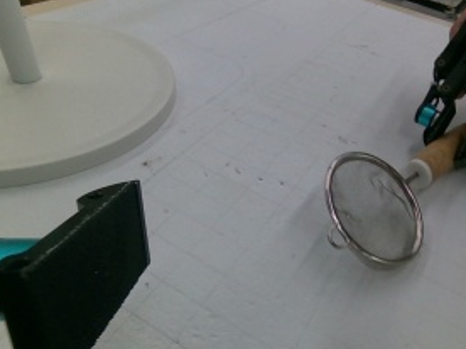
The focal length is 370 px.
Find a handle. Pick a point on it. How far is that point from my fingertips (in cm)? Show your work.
Where the fingertips would meet: at (318, 197), depth ~ 11.2 cm
Handle: at (431, 164), depth ~ 24.9 cm
Forward = object depth - fingertip depth = 24.9 - 11.2 = 13.7 cm
Right of the fingertips ~ 9.0 cm
Down from the fingertips ~ -1.5 cm
Total distance = sqrt(forward**2 + right**2 + down**2) = sqrt(13.7**2 + 9.0**2 + (-1.5)**2) = 16.5 cm
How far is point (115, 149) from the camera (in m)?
0.234
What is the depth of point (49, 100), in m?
0.252
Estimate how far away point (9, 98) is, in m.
0.246
